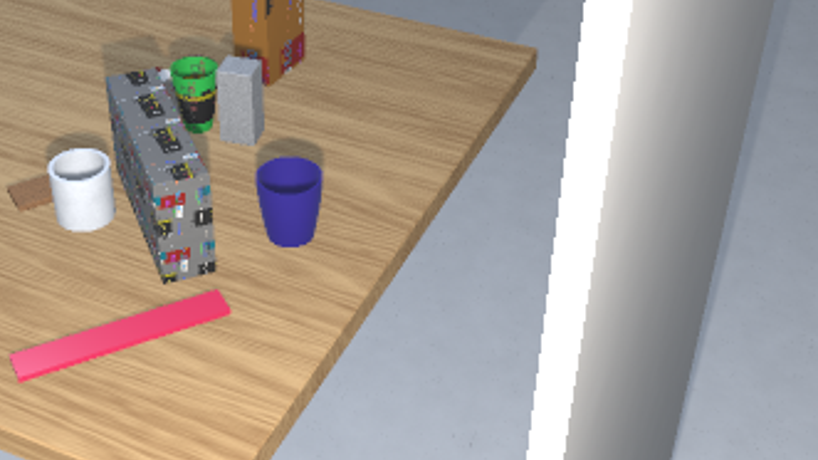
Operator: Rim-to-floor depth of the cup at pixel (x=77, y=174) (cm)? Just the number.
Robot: 5.1
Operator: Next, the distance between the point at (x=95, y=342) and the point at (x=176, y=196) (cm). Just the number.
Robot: 13.8
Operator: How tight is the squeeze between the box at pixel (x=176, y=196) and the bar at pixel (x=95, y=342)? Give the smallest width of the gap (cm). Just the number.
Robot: 2.9
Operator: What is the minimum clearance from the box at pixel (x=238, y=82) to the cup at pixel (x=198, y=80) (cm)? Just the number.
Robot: 0.8
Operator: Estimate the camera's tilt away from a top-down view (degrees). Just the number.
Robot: 52
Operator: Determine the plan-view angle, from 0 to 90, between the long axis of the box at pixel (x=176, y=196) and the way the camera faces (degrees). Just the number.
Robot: 25
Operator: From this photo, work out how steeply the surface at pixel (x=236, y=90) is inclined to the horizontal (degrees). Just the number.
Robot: 90
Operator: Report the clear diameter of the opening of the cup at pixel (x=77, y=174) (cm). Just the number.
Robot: 4.8
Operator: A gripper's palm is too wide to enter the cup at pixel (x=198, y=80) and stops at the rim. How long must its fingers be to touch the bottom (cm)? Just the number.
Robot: 6.6
